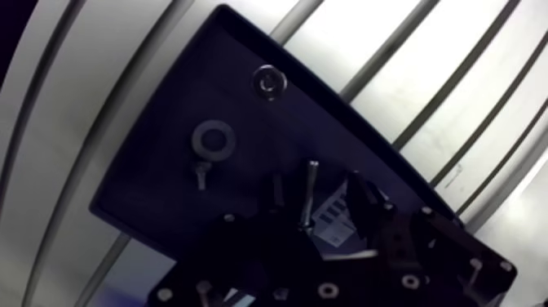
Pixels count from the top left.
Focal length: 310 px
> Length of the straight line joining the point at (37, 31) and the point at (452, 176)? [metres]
0.289 metres
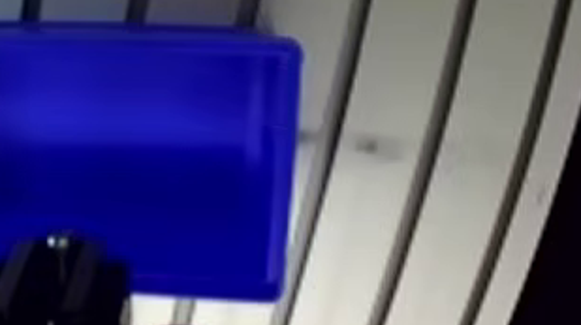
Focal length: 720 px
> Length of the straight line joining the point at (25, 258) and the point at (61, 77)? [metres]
0.186 metres
